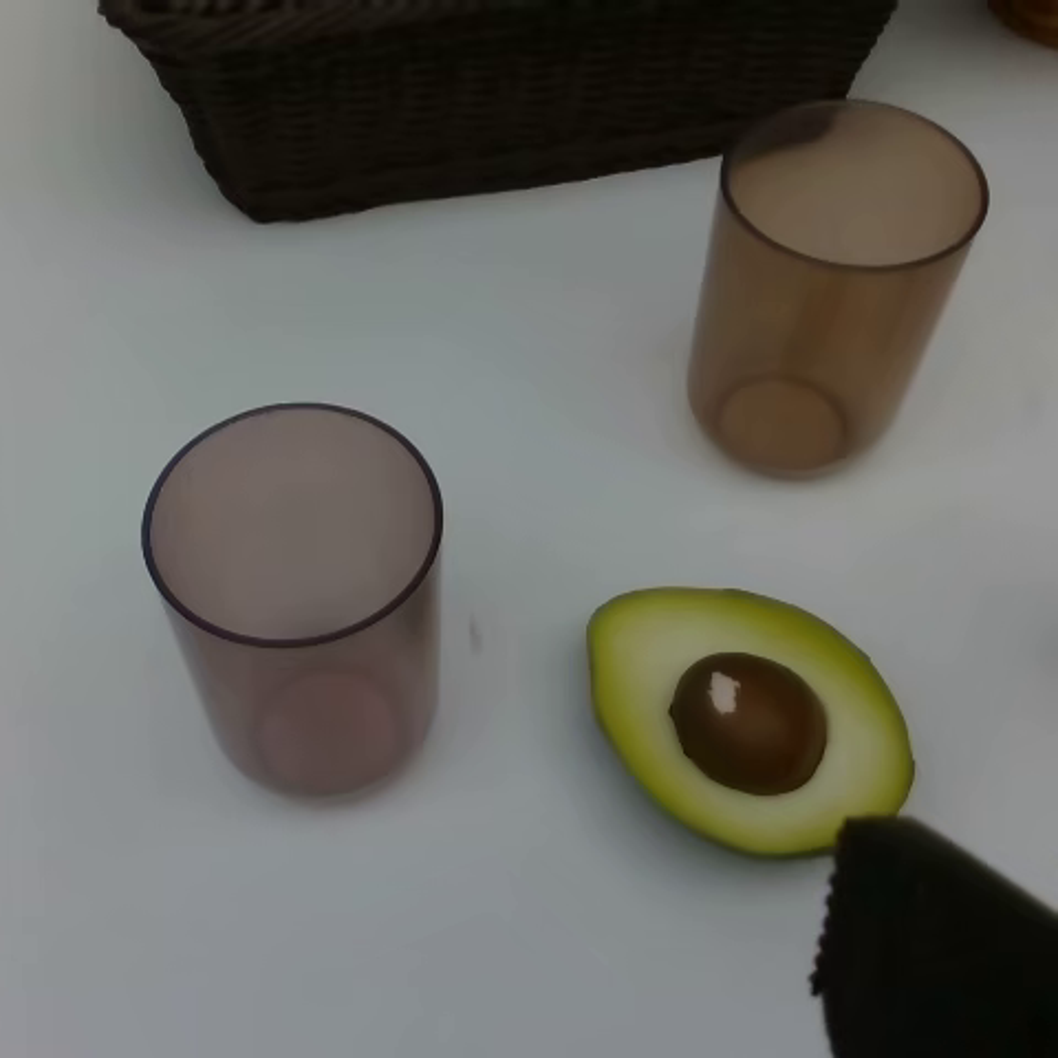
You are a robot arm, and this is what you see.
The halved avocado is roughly 3 inches across.
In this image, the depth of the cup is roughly 16 inches.
